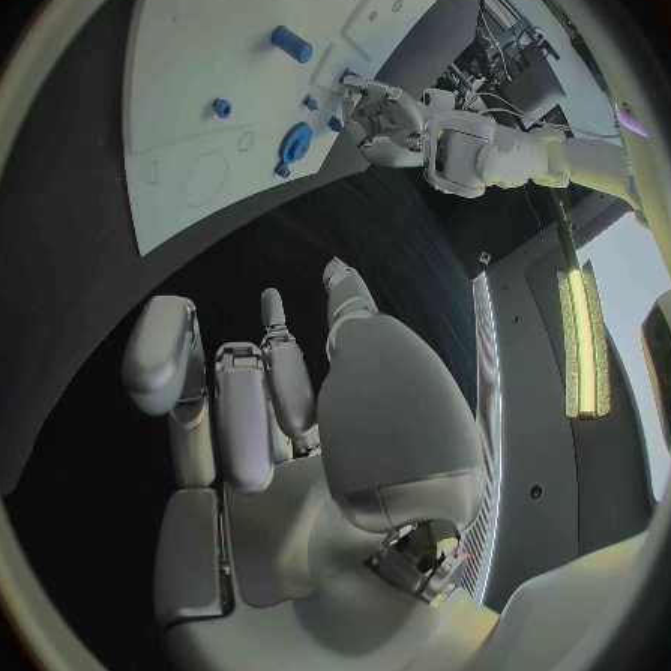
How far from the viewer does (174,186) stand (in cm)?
14.4

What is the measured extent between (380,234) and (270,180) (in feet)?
3.962

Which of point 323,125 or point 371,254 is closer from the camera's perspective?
point 323,125

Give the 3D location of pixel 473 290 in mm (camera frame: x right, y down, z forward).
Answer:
(2041, -534, 2575)

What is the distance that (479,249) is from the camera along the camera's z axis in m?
2.517

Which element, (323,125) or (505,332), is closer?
(323,125)

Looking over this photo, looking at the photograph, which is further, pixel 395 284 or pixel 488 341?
pixel 488 341

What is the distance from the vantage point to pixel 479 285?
2513 mm

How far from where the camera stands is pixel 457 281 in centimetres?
214.5

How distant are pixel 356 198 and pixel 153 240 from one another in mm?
1415

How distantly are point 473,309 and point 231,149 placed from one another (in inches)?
110.65

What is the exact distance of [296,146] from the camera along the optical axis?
249mm

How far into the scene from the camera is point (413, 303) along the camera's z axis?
1.328 metres

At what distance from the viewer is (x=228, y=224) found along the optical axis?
0.968 feet

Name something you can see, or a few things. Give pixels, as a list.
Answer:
- board (197, 69)

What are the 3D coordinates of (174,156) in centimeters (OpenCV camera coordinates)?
(-14.4, -13.2, 12.0)

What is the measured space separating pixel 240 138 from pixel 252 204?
149mm

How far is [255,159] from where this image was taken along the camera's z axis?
0.224 metres
